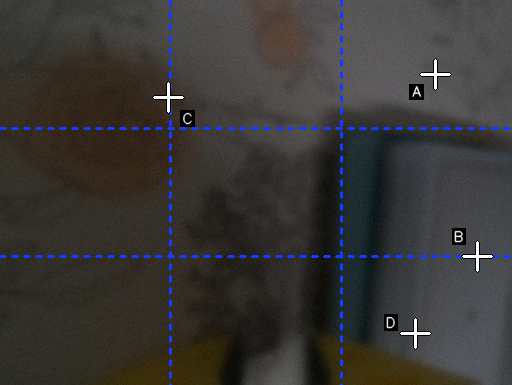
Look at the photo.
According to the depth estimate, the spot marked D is ninety-six millimetres from the camera.
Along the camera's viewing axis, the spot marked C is eighty-three millimetres out.
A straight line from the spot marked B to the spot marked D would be twenty-nine millimetres long.
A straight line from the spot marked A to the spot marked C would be seventy-seven millimetres long.
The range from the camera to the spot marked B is one hundred five millimetres.
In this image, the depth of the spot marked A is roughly one hundred thirteen millimetres.
